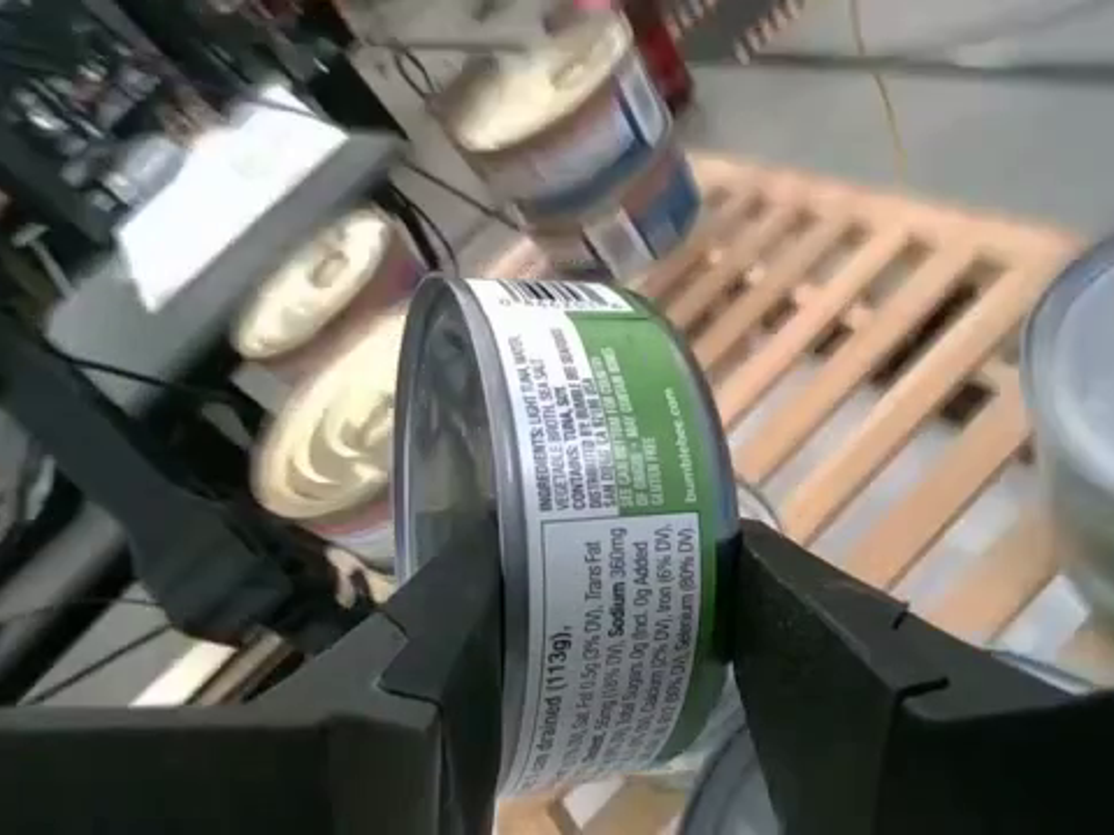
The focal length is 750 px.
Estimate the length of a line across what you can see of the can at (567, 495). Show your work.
True span ~ 7.2 cm
Endpoints: (567, 284), (567, 782)
Span in the image = 782 - 284 = 498 px
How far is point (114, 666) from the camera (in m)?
0.669
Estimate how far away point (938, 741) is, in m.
0.057
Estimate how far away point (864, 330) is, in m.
0.253
